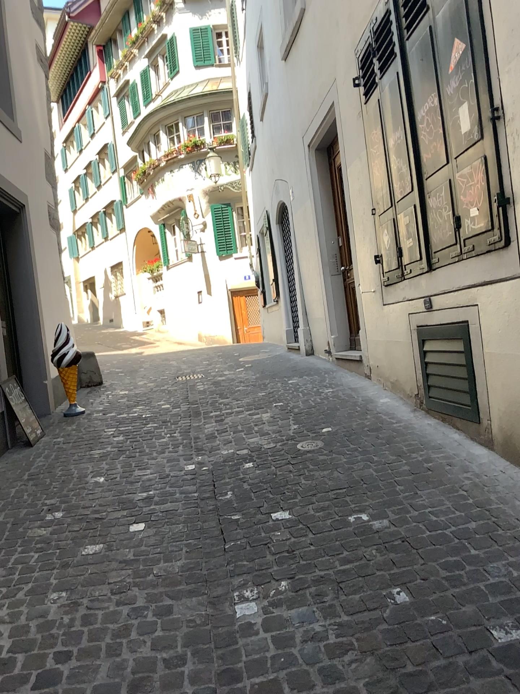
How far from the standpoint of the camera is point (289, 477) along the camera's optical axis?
3.51 m

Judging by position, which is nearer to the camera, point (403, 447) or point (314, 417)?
point (403, 447)

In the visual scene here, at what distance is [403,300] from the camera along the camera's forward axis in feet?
15.0

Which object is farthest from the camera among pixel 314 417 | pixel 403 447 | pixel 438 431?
pixel 314 417

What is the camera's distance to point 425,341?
4246mm

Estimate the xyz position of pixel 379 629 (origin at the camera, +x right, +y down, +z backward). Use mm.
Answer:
(411, 987, -2016)

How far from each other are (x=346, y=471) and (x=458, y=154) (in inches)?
77.6

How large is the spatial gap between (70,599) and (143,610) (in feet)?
1.17

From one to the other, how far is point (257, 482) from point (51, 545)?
1189 mm

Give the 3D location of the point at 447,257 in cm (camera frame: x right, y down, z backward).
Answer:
(117, -55, -365)

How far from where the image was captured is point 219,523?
3.02 meters

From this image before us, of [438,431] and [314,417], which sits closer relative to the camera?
[438,431]

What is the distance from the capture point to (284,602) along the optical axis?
2.26 meters

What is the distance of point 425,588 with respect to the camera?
7.25 ft

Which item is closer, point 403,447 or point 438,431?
point 403,447

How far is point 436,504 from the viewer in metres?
2.88

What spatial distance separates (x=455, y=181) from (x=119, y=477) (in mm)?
2828

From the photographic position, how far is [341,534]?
2.72 meters

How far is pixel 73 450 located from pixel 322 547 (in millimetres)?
2656

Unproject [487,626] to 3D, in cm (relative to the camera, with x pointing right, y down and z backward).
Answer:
(77, 95, -197)

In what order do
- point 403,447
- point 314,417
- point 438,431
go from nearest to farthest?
point 403,447
point 438,431
point 314,417

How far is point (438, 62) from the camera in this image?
3.38m

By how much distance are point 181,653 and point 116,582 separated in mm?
617
